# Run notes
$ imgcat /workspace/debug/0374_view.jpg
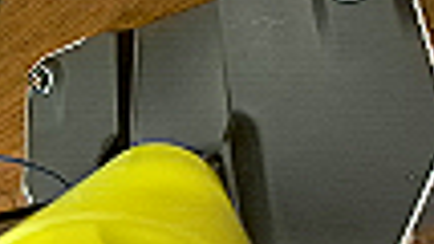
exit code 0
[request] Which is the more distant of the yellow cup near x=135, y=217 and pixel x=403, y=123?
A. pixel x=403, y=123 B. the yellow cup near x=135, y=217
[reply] A.
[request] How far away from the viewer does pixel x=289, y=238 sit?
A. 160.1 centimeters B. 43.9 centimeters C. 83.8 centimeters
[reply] B.
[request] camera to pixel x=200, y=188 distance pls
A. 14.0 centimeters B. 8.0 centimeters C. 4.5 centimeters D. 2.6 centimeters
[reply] A.
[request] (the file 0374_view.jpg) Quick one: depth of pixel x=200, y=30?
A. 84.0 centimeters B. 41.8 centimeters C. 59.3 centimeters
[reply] C.
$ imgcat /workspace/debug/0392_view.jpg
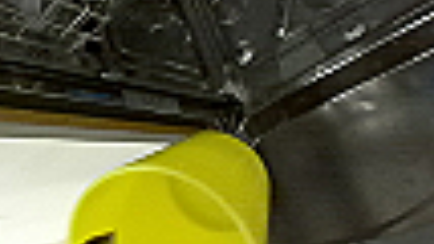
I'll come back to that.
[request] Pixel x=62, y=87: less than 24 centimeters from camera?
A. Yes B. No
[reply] B.
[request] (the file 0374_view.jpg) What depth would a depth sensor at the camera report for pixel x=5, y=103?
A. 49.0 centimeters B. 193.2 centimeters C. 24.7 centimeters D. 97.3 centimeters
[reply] D.
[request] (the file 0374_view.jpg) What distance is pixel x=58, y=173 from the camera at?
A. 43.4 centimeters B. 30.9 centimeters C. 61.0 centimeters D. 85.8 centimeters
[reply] C.
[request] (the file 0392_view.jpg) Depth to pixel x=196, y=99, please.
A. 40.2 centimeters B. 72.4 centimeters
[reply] B.
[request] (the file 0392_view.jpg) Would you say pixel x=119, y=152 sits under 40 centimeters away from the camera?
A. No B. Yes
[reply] A.
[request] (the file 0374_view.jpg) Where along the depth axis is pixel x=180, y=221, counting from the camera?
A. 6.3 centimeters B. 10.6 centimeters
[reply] B.
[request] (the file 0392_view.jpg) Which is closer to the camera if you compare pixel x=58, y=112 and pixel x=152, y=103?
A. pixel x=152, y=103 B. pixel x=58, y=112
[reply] B.
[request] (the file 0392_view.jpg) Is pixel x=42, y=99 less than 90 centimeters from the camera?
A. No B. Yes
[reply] B.
